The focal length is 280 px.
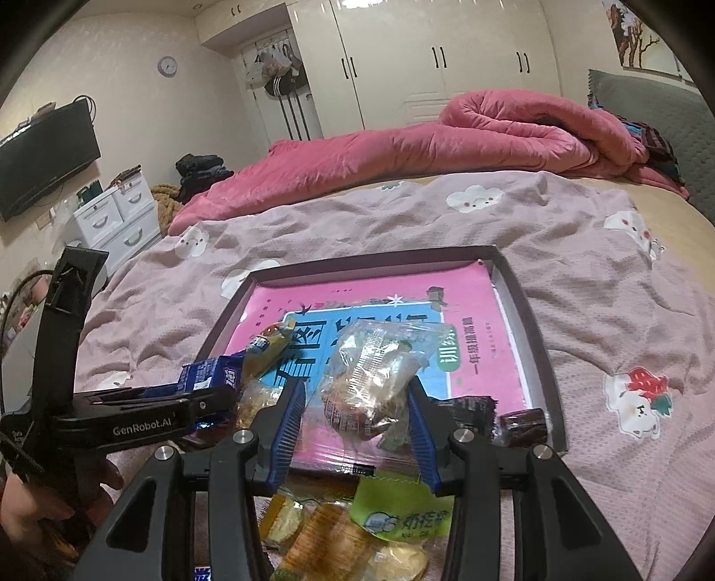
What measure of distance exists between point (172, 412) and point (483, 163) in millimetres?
736

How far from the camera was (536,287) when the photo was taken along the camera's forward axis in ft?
0.74

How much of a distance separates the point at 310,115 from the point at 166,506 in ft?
11.15

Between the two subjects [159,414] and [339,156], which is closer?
[159,414]

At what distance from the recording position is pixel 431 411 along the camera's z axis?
90 millimetres

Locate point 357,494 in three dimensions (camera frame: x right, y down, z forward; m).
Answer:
(0.002, 0.088, 0.112)

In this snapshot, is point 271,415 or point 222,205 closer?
point 271,415

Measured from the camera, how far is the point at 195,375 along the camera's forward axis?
0.19 metres

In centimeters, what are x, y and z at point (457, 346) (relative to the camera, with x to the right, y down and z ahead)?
(8.7, 2.8, 21.8)

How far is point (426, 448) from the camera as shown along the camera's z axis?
0.08 meters

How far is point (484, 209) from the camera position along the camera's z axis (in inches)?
13.79

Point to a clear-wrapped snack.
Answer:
(380,380)

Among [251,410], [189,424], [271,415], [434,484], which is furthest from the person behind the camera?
[251,410]

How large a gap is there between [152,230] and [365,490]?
1708mm

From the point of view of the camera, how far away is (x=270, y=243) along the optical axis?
1.303 ft

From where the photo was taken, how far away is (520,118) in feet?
1.89

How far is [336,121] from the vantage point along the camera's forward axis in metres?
2.08

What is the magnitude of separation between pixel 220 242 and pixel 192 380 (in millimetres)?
366
